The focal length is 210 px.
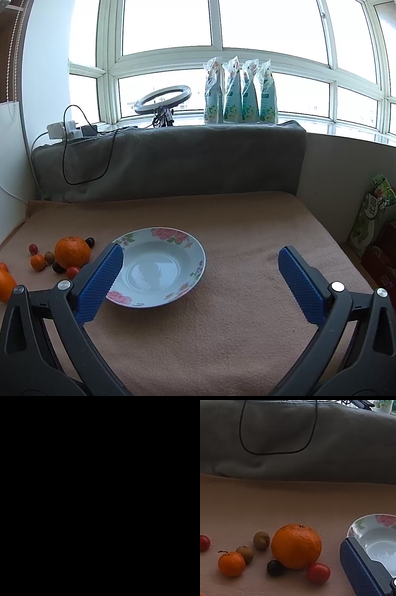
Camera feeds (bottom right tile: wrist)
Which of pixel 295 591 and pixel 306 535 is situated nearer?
pixel 295 591

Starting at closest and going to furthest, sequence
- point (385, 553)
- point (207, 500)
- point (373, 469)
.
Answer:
1. point (385, 553)
2. point (207, 500)
3. point (373, 469)

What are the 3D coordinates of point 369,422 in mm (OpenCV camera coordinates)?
(165, -166, 440)

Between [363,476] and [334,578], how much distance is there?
0.974 feet

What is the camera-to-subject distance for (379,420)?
444 mm

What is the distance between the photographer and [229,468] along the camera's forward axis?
471mm

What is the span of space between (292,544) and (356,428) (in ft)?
0.974

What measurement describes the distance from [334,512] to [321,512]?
0.029 m

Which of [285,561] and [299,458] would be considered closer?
[285,561]

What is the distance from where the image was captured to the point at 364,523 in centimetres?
37.3

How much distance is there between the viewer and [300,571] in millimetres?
297

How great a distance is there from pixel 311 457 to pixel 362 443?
0.125 m

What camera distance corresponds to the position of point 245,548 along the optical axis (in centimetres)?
30.4

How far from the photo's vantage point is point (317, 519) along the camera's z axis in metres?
0.410

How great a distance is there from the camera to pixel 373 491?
0.509m

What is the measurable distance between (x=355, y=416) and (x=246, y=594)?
0.404 metres

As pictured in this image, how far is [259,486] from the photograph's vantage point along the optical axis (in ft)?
1.568

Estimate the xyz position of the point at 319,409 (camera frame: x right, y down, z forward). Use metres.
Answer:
(0.050, -0.190, 0.430)

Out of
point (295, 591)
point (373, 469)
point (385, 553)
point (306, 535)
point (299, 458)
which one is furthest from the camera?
point (373, 469)

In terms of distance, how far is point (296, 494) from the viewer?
46.9cm

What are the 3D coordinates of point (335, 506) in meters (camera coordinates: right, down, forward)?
(0.080, 0.019, 0.449)

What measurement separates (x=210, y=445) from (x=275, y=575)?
325 mm
